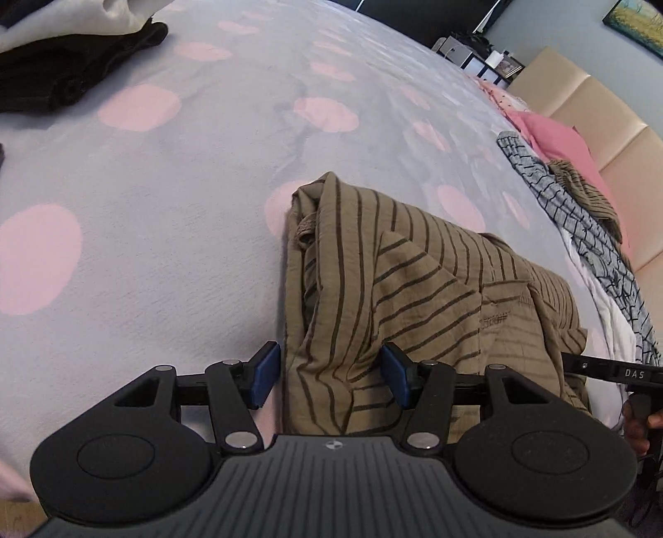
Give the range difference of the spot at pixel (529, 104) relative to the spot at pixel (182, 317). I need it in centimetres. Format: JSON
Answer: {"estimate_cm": 114.4}
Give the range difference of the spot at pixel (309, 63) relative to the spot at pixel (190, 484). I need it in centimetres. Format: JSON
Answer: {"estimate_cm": 32.0}
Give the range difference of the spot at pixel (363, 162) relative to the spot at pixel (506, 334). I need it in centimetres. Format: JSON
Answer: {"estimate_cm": 8.9}
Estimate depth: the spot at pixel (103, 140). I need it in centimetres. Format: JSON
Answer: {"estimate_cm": 16.0}
